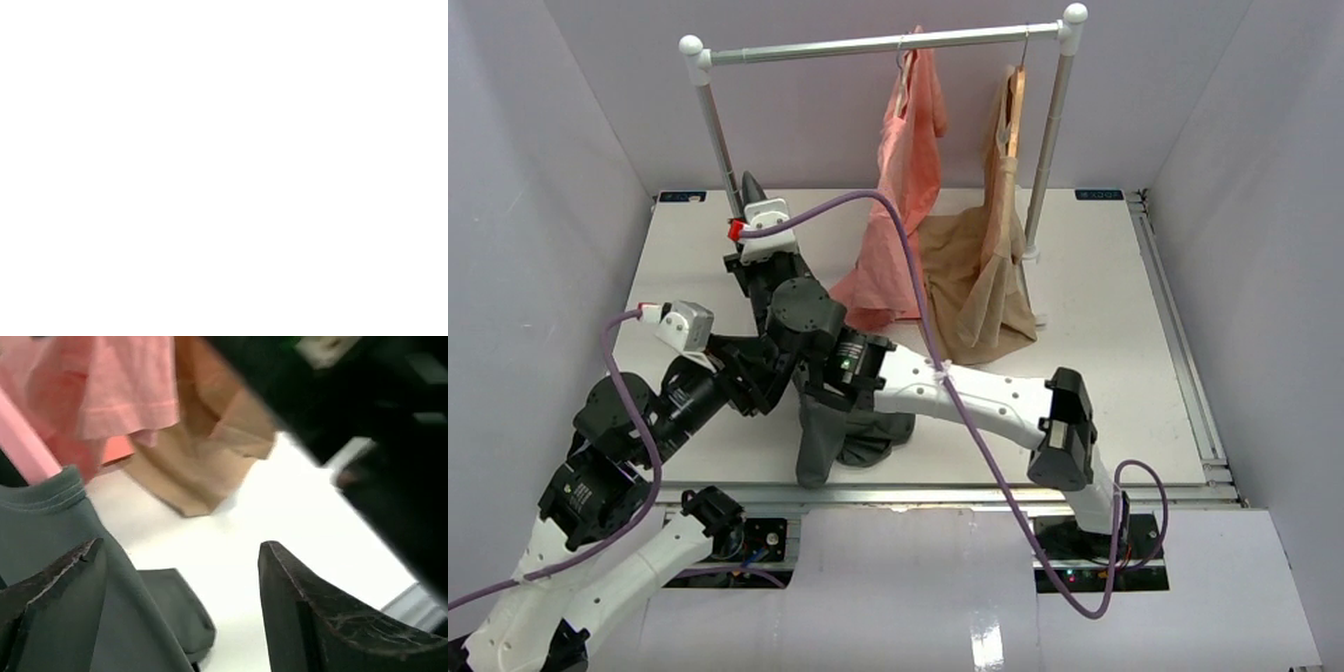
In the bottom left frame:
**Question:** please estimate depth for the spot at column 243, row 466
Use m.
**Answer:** The depth is 0.654 m.

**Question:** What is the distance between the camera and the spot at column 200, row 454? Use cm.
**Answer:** Approximately 63.3 cm.

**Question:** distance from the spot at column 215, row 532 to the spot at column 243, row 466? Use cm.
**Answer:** Roughly 12.2 cm in a straight line.

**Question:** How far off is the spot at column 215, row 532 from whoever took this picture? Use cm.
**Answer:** Roughly 58.1 cm.

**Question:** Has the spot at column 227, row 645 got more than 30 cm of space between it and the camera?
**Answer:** yes

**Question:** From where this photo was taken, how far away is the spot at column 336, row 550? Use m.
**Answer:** About 0.632 m from the camera.

